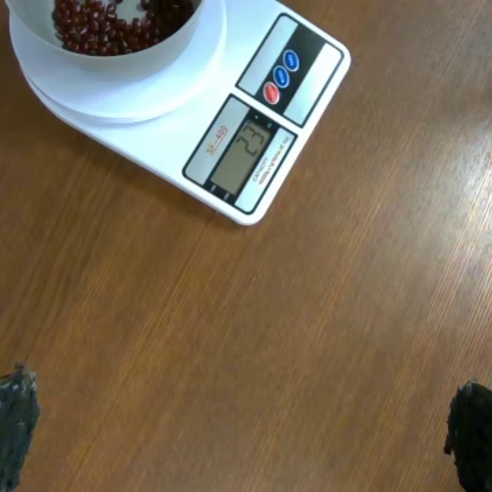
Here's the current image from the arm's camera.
1. If I'm the end effector, what's the offset to the scale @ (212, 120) from my fingertips?
2.6 cm to the left, 1.6 cm up and 23.9 cm forward from the fingertips.
2. tool tip to the bowl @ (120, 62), distance please
roughly 21.4 cm
